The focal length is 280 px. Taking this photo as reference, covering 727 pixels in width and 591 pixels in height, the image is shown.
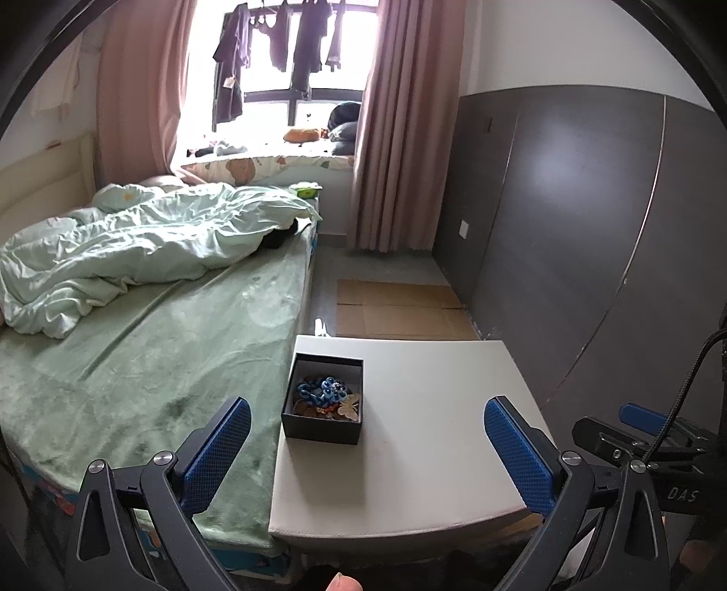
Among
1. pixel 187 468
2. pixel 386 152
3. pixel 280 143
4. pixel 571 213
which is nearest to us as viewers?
pixel 187 468

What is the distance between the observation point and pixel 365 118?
1.319 m

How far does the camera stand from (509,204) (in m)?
1.019

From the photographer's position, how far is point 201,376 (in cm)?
41.3

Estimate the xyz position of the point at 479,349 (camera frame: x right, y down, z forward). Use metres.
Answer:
(0.237, 0.069, 0.549)

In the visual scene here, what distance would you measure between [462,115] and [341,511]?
1909 millimetres

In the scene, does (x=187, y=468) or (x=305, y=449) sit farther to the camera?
(x=305, y=449)

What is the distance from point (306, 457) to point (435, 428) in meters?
0.197

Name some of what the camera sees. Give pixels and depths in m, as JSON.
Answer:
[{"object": "bed", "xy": [150, 358], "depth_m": 0.419}, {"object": "small black box", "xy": [322, 400], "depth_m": 0.379}, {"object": "white worktop", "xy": [422, 436], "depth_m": 0.384}]

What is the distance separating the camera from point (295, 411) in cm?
38.4

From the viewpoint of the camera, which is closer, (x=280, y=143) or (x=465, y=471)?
(x=465, y=471)

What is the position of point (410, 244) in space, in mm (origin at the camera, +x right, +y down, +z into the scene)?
(307, -489, 1864)

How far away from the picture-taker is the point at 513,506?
0.281m

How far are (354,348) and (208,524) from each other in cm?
39.1

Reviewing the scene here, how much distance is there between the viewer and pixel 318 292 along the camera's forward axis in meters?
1.478

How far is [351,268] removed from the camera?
1.719 metres

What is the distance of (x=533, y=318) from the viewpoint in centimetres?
89.6

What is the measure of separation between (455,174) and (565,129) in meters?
0.949
